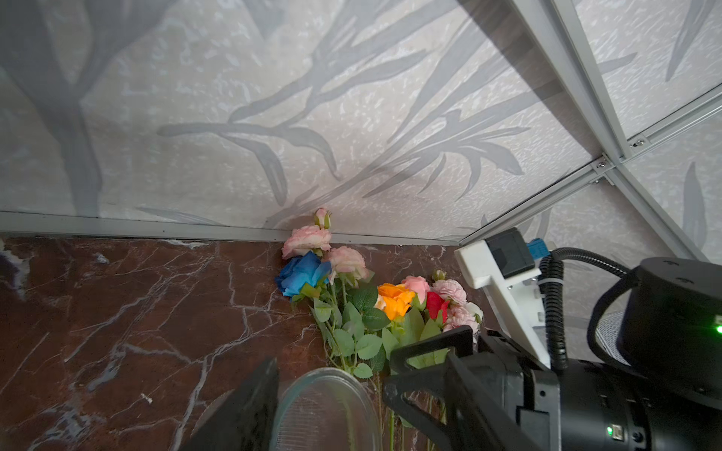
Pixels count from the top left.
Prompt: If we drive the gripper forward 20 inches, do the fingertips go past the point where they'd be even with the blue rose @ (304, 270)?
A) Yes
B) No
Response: A

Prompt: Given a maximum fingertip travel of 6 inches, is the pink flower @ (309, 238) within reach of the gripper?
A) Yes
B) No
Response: B

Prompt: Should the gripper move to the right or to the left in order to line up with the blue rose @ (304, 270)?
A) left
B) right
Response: A

